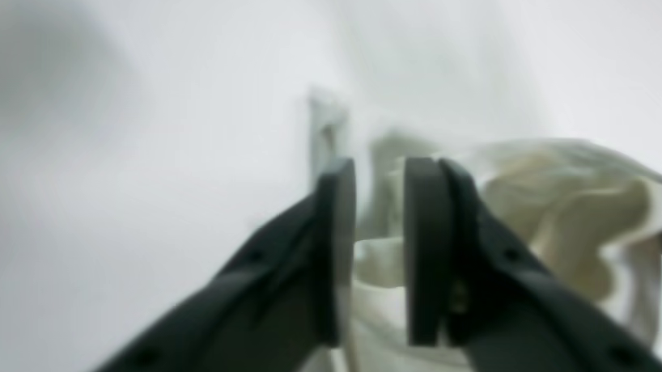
1. Quick one: depth of the spot at pixel (649, 71)?
A) 12 cm B) 37 cm C) 7 cm D) 21 cm
B) 37 cm
2. Let me know the depth of the spot at pixel (129, 297).
A) 4 cm B) 18 cm C) 10 cm D) 6 cm
B) 18 cm
3. Estimate the camera's range to the spot at pixel (52, 253).
A) 17 cm B) 6 cm C) 10 cm D) 4 cm
A) 17 cm
4. Report the depth value at the spot at pixel (367, 45).
A) 43 cm B) 24 cm
B) 24 cm
5. Please identify which of the spot at pixel (125, 37) and the spot at pixel (438, 268) is nearest the camera.
A) the spot at pixel (125, 37) B) the spot at pixel (438, 268)
B) the spot at pixel (438, 268)
